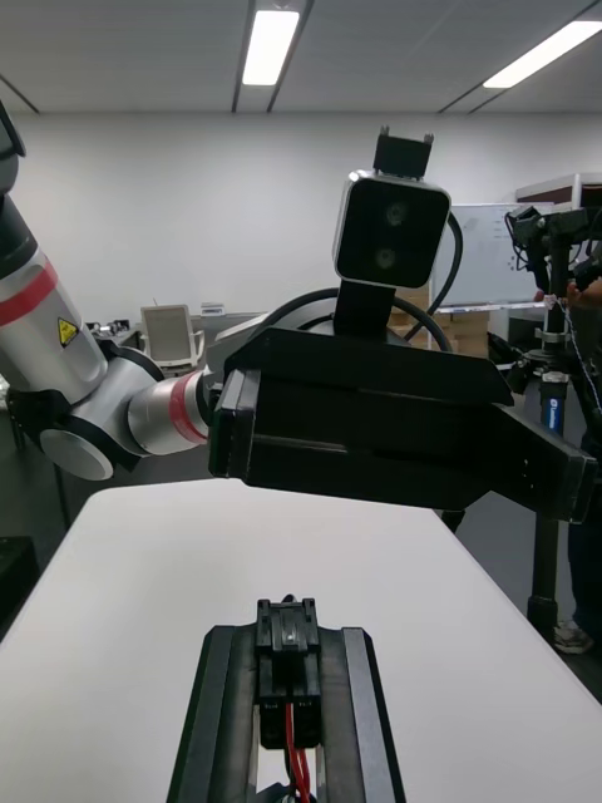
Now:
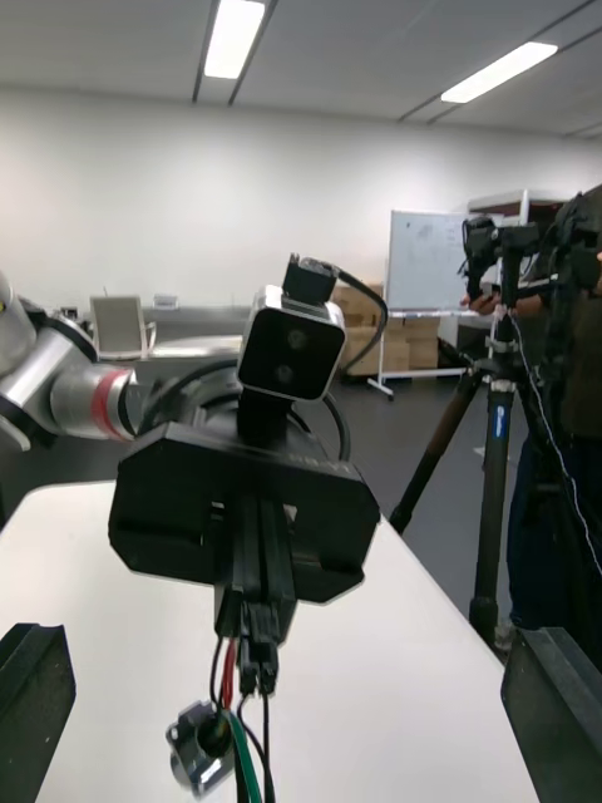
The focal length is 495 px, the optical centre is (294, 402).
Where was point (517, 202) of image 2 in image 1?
[568, 187]
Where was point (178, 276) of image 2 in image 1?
[224, 283]
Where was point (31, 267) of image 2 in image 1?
[86, 283]
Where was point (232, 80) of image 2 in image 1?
[270, 88]
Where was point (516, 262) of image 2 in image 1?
[565, 250]
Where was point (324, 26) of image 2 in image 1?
[359, 26]
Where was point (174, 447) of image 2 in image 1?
moved
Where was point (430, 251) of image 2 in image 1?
[477, 244]
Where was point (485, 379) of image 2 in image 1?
[537, 372]
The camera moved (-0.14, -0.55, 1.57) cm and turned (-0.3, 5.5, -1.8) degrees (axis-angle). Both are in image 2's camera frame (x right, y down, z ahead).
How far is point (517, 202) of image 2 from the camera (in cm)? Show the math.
In image 1: (568, 187)
Lens distortion: small
With the camera's turn undone = (568, 187) rotated by (0.3, -5.5, 1.8) degrees = (516, 202)
Parallax in x = 516 - 517 = -1 px, too small to triangulate
Depth by eye ≈ 464.7 cm
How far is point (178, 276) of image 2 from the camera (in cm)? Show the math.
In image 1: (224, 283)
Lens distortion: small
With the camera's turn undone = (224, 283) rotated by (0.3, -5.5, 1.8) degrees = (179, 275)
Parallax in x = 179 - 178 = 1 px, too small to triangulate
Depth by eye ≈ 463.4 cm
